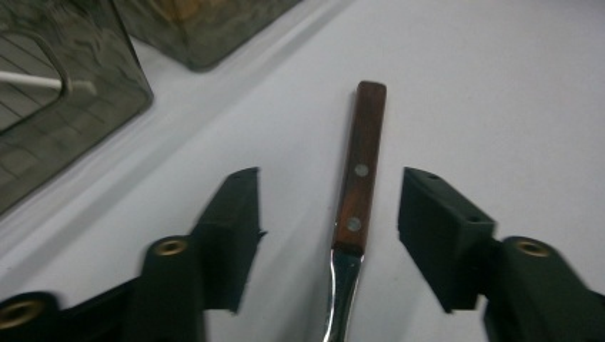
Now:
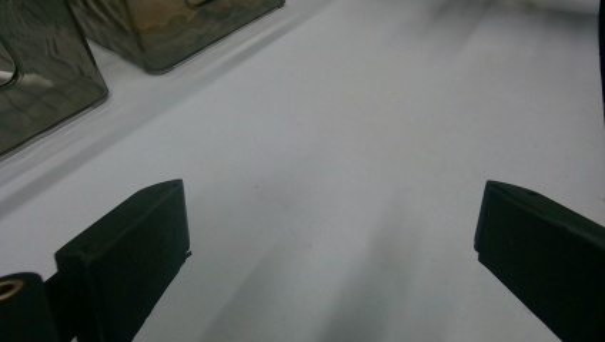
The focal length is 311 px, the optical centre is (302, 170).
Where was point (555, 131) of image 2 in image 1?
out of view
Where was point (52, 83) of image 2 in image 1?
[97, 90]
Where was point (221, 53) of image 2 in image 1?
[269, 42]
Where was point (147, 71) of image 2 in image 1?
[191, 69]
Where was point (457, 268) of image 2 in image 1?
hidden
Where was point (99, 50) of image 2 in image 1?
[137, 45]
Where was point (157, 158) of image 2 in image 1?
[216, 173]
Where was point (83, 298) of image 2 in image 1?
on the gripper
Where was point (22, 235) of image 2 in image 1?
[84, 270]
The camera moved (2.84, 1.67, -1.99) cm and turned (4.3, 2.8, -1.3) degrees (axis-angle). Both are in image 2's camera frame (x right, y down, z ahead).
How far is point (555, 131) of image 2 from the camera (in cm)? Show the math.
In image 1: out of view, so can't triangulate
Depth ≈ 20.7 cm
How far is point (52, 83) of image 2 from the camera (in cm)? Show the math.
In image 1: (97, 90)
Lens distortion: small
With the camera's turn undone = (97, 90) rotated by (-4.3, -2.8, 1.3) degrees = (80, 107)
Parallax in x = 80 − 52 = 28 px
Pixels from centre = 80 − 302 = -222 px
Depth = (focal length × move right − pixels from centre × move ahead) ÷ parallax = (311 × 2.84 − (-222) × (-1.99)) ÷ 28 = (883.24 − 441.78) ÷ 28 = 441.46 ÷ 28 = 15.8 cm
